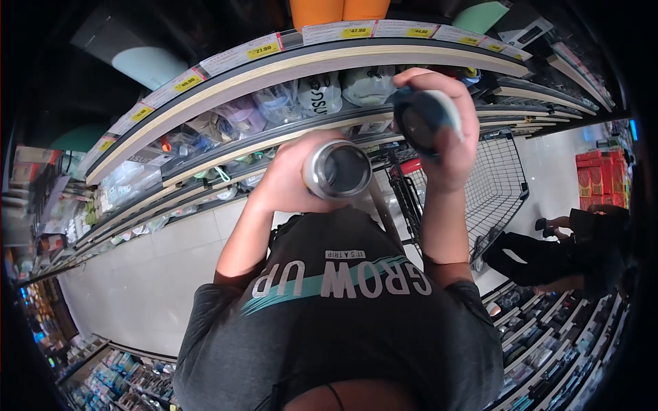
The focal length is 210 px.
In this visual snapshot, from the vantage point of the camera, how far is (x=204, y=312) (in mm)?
235

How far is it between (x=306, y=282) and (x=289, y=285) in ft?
0.068

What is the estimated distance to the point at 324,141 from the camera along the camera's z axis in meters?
0.219

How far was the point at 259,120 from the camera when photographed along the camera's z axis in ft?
1.519

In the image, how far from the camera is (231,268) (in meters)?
0.322

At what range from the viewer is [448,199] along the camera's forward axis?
0.219m

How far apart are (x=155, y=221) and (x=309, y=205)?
1576 millimetres

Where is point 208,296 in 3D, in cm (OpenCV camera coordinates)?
(-17.6, 12.4, 26.7)

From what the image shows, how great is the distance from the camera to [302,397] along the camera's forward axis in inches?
4.71

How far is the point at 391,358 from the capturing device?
0.485ft

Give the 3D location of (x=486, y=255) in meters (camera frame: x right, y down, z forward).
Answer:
(1.343, 0.342, 1.338)

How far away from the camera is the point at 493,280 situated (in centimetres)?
149.6

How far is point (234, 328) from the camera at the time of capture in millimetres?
182

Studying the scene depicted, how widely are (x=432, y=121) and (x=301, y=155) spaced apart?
14.2cm

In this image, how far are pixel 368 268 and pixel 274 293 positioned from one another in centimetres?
11.9

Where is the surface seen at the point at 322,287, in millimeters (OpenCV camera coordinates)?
(-2, 82, 226)
